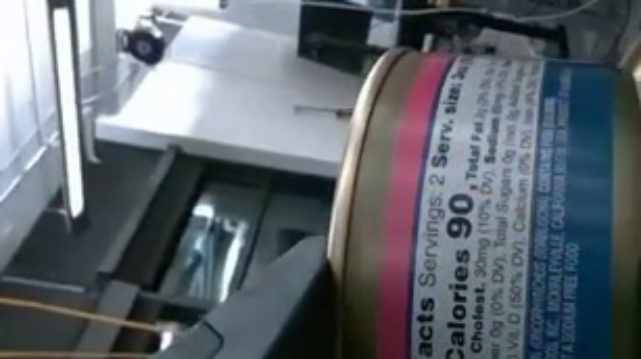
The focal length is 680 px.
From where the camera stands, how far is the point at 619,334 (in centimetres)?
8.7

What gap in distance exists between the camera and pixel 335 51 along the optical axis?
133.85 inches

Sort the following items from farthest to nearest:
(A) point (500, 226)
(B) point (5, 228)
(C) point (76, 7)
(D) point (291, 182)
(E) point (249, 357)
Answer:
(D) point (291, 182) > (B) point (5, 228) > (C) point (76, 7) > (A) point (500, 226) > (E) point (249, 357)

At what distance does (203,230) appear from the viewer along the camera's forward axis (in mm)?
4604

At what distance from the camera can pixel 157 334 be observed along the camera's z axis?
4083mm

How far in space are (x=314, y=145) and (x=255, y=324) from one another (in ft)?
15.441

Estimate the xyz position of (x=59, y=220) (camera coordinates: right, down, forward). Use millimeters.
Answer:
(-1588, 244, 4463)

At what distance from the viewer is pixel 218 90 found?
16.181 feet

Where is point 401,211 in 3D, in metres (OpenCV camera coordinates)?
(0.011, 0.004, 0.093)

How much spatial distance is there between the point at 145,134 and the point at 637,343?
4894mm

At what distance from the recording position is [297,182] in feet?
15.909

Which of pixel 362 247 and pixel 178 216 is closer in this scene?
pixel 362 247

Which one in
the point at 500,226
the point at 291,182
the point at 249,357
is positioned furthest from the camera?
the point at 291,182

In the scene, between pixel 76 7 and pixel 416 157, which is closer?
pixel 416 157

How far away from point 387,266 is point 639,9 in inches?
119.77

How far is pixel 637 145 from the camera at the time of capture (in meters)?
0.089

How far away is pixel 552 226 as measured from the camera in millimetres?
87

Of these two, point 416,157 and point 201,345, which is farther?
point 416,157

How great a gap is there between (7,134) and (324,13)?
2019 millimetres

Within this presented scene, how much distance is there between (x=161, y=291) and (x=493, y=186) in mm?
4451

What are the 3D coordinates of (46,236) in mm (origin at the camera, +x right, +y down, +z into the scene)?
(-1636, 341, 4399)

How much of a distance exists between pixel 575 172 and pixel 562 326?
0.021 m

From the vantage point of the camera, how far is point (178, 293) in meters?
4.374
